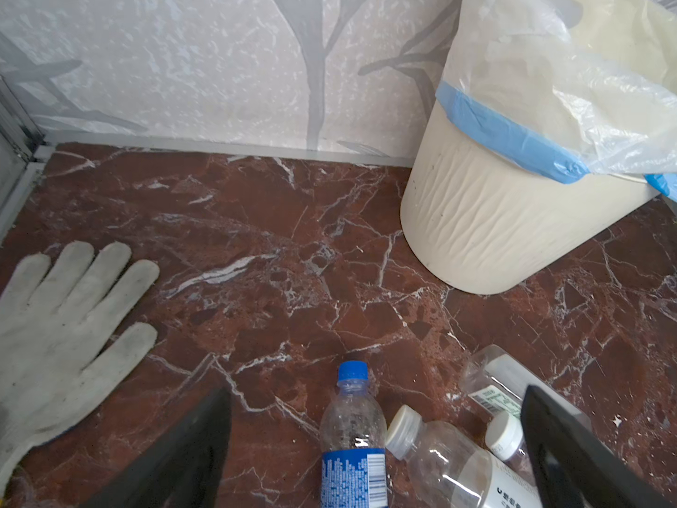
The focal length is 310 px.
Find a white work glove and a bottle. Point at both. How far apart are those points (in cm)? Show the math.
White work glove: pixel (30, 378), depth: about 27.6 cm
Bottle: pixel (354, 425), depth: about 27.6 cm
Offset in the image plane: about 28.7 cm
Depth offset = 27.6 - 27.6 = 0.0 cm
Straight-line distance = sqrt(offset in the image plane^2 + depth offset^2) = sqrt(28.7^2 + 0.0^2) = 28.7 cm
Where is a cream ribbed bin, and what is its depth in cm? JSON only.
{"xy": [490, 219], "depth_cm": 32.2}
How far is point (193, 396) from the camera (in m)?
0.304
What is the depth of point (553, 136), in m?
0.226
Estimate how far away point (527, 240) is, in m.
0.323
